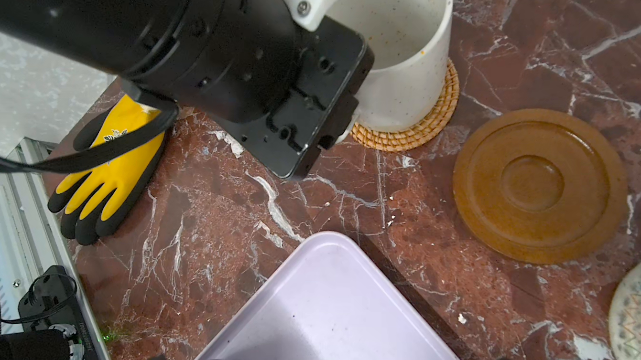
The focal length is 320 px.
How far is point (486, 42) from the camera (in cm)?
28.4
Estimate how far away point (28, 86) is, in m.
0.439
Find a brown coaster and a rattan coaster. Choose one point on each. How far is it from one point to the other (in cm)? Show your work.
Brown coaster: at (541, 188), depth ≈ 23.7 cm
Rattan coaster: at (410, 139), depth ≈ 27.9 cm
Difference in the image plane ≈ 9.4 cm
Depth difference = 27.9 − 23.7 = 4.2 cm
Total distance = √(difference in the image plane² + depth difference²) = √(9.4² + 4.2²) = 10.3 cm
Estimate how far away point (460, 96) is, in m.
0.280
